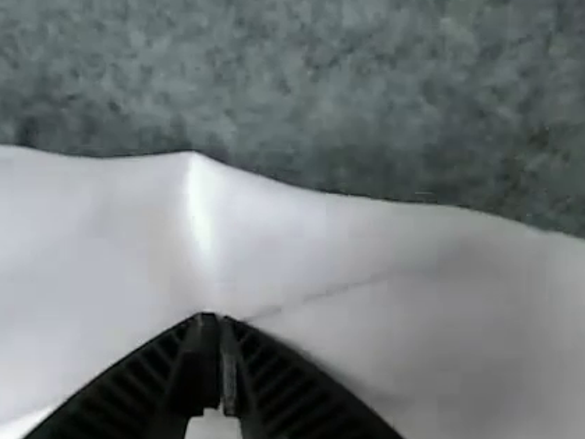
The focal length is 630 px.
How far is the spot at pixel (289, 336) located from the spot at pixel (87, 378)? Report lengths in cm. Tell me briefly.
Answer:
distance from the spot at pixel (289, 336) to the spot at pixel (87, 378) is roughly 4.3 cm
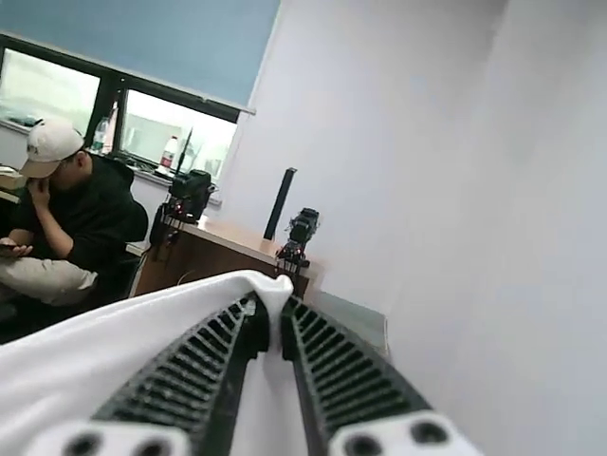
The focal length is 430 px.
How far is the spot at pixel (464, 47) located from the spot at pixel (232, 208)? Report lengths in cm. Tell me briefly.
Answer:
distance from the spot at pixel (464, 47) to the spot at pixel (232, 208) is roughly 132.8 cm
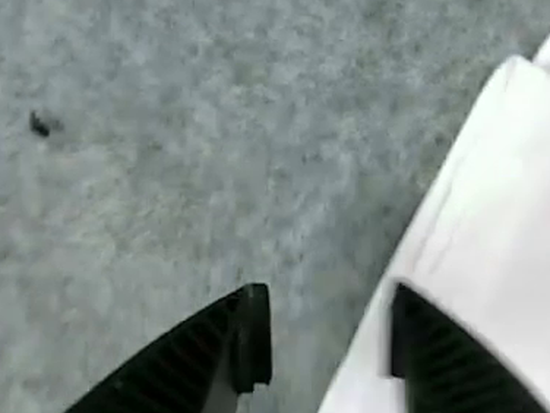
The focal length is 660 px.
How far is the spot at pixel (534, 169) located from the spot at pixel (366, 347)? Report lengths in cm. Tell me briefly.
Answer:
distance from the spot at pixel (534, 169) to the spot at pixel (366, 347) is roughly 6.0 cm
